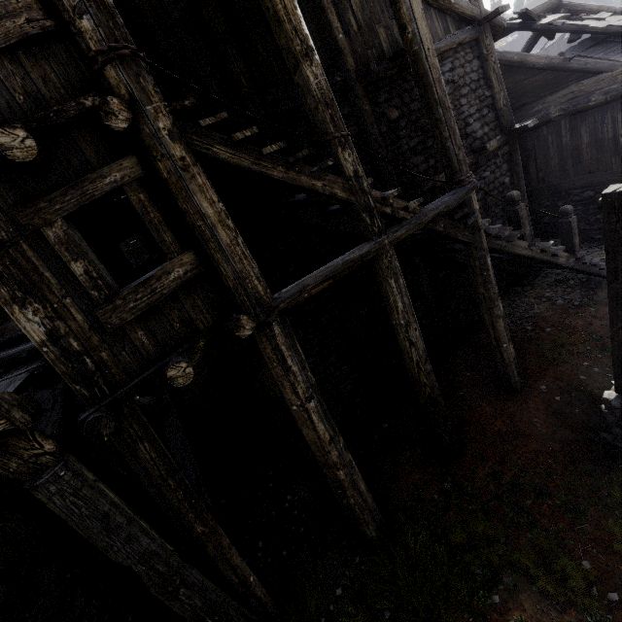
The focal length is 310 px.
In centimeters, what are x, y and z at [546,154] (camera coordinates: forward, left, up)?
(1142, -866, 576)

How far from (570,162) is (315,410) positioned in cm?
1275

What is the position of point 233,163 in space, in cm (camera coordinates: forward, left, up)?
(406, 101, 192)

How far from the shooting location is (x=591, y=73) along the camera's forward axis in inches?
379

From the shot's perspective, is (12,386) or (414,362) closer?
(12,386)

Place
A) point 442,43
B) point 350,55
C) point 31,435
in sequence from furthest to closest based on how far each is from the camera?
1. point 442,43
2. point 350,55
3. point 31,435

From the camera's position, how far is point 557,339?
8.42 metres

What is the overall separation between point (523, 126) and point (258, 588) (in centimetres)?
1265

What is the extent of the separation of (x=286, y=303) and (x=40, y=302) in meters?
2.83

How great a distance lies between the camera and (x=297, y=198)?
5980 millimetres

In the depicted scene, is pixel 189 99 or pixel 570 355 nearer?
pixel 189 99

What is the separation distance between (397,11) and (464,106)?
15.1 ft

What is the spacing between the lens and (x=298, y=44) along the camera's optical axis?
4.14 meters

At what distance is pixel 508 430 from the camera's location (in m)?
6.88

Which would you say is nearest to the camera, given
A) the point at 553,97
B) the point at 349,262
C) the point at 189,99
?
the point at 189,99

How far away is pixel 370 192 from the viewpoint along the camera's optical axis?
4.97 meters

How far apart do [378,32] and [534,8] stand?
33.8 ft

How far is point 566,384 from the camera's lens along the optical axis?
7.33 m

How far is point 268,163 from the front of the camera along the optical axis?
425 centimetres

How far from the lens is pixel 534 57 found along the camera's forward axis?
10.5 meters

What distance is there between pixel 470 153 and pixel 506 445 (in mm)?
7694

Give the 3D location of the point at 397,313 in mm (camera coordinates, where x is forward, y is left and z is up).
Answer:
(5590, -1546, -44)

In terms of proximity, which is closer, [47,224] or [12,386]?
[47,224]
